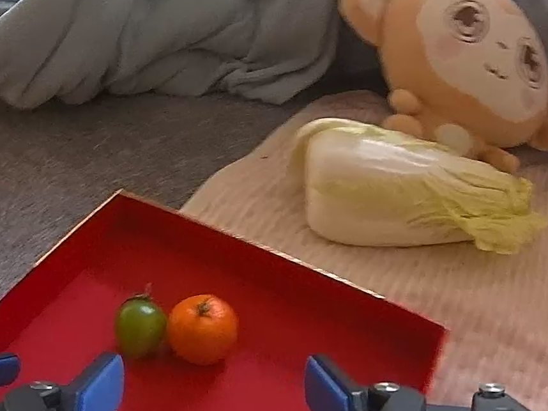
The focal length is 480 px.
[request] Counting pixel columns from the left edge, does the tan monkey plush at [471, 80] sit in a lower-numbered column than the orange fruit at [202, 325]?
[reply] No
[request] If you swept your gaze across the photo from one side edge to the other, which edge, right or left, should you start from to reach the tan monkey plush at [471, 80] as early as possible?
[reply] Right
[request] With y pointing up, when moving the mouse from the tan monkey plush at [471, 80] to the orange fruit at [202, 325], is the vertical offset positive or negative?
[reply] Negative
